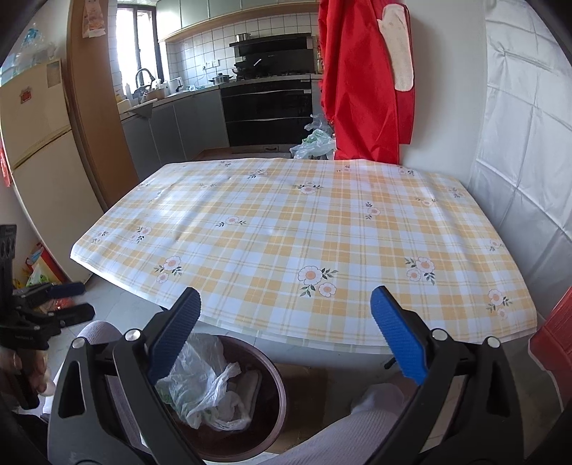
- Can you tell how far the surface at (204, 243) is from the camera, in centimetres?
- 43.1 centimetres
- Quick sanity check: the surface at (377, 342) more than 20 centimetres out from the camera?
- yes
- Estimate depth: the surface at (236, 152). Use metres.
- 2.213 metres
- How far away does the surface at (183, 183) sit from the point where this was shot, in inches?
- 26.4 inches
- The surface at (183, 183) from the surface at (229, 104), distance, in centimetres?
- 167.1 centimetres
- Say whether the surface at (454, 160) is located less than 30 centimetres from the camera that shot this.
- no
